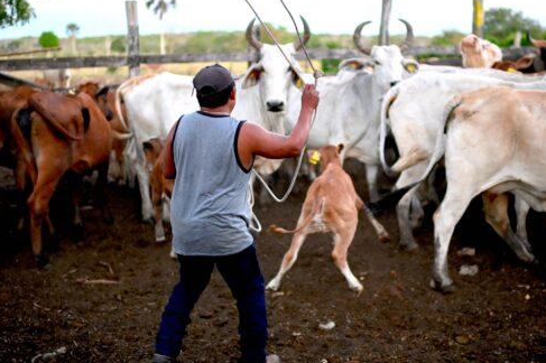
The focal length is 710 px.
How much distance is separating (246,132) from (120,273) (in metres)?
3.55

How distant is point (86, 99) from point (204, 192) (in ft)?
15.4

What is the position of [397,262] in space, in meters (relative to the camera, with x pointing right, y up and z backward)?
(1.26, -0.82, -7.13)

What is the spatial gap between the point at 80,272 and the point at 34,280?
17.5 inches

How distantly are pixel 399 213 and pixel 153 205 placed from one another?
2.99m

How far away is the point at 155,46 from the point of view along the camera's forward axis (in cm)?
6525

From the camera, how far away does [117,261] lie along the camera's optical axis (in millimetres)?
7528

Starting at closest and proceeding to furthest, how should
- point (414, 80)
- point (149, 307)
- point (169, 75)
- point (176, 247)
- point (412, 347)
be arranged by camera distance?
point (176, 247)
point (412, 347)
point (149, 307)
point (414, 80)
point (169, 75)

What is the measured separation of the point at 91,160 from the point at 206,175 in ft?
13.6

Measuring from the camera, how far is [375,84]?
8755mm

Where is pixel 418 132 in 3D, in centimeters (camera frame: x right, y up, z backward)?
(156, 52, -752)

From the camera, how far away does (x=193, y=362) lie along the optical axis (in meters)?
4.97

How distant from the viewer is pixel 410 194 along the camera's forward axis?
24.5 ft

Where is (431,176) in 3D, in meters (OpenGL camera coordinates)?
(1.83, 0.06, -8.15)

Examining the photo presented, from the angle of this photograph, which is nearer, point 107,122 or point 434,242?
point 434,242

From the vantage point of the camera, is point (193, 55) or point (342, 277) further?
point (193, 55)

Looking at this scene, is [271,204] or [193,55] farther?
[193,55]

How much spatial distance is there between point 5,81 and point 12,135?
4.69 metres

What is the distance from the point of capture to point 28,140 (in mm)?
7434

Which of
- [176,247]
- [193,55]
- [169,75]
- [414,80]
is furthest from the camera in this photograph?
[193,55]

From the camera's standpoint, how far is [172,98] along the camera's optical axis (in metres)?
8.87

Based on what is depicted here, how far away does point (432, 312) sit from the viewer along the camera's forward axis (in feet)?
19.2

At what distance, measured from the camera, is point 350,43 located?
6093 centimetres
